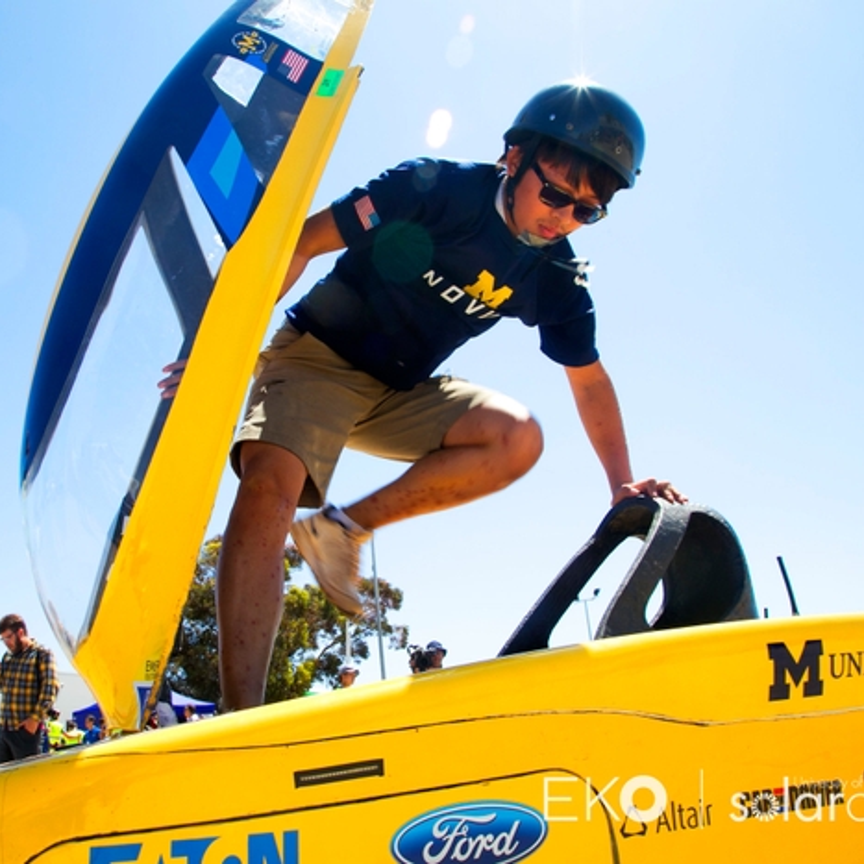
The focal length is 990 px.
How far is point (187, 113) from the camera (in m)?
1.589
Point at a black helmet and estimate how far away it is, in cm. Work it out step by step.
Position in the image: (585, 124)
Opposite edges: (524, 106), (642, 145)
Size in the image = √((642 − 524)² + (145 − 106)²) = 124 px
Real size ≈ 23.0 cm
Depth = focal length × real size / size in the image = 990 × 23.0 / 124 = 183.6 cm
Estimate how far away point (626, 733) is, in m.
1.116
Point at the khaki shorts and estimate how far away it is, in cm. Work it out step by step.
Position in the image: (343, 409)
Opposite edges: (248, 402), (494, 396)
Size in the image = √((494 − 248)² + (402 − 396)²) = 246 px
Real size ≈ 48.6 cm
Depth = focal length × real size / size in the image = 990 × 48.6 / 246 = 195.6 cm
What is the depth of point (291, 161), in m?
1.494
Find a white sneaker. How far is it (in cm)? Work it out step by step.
Position in the image: (332, 557)
Opposite edges: (315, 513), (356, 615)
Size in the image = √((356 − 315)² + (615 − 513)²) = 110 px
Real size ≈ 20.5 cm
Depth = focal length × real size / size in the image = 990 × 20.5 / 110 = 184.5 cm
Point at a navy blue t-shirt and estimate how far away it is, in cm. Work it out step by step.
Position in the image: (439, 274)
Opposite edges: (295, 304), (583, 285)
Size in the image = √((583 − 295)² + (304 − 285)²) = 289 px
Real size ≈ 58.1 cm
Depth = focal length × real size / size in the image = 990 × 58.1 / 289 = 199.0 cm
